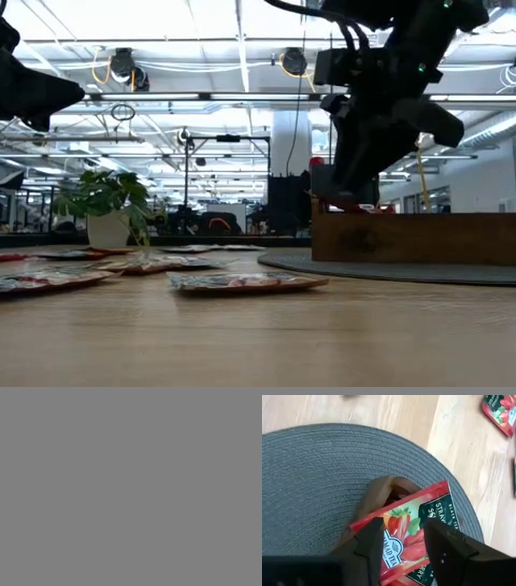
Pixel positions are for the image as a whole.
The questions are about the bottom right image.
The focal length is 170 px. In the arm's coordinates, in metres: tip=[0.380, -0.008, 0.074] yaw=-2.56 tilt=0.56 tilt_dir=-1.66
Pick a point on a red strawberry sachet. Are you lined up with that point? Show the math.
Red strawberry sachet: at (410, 530)
Where the gripper would land: (394, 519)
Offset right in the picture ~ 0.012 m
Offset up in the picture ~ -0.009 m
Picture right, in the arm's axes = (cos(yaw), sin(yaw)) = (cos(-2.56), sin(-2.56)) = (-0.836, -0.549)
Picture up, in the arm's axes = (-sin(yaw), cos(yaw)) = (0.549, -0.836)
Move = offset right * picture right + offset up * picture up = 0.012 * (-0.836, -0.549) + (-0.009) * (0.549, -0.836) = (-0.015, 0.001) m
Goal = tip + move = (0.380, -0.008) + (-0.015, 0.001) = (0.365, -0.007) m
Distance to move = sqrt((-0.015)**2 + 0.001**2) = 0.015 m
Lined up (within 0.02 m)? 0.015 < 0.02, so yes
